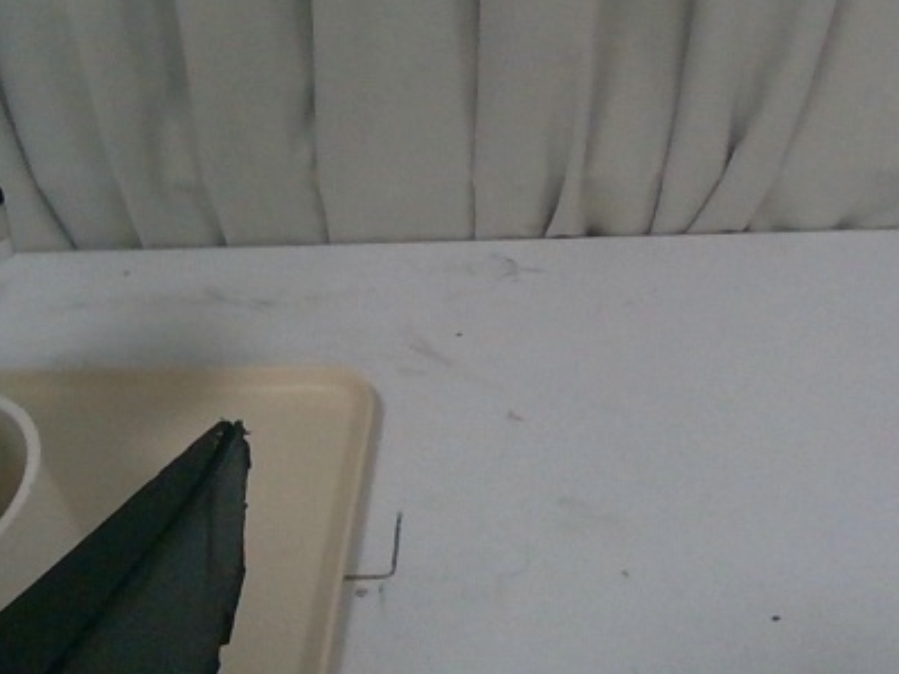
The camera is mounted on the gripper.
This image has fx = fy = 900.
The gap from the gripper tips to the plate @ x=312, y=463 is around 0.371 metres.
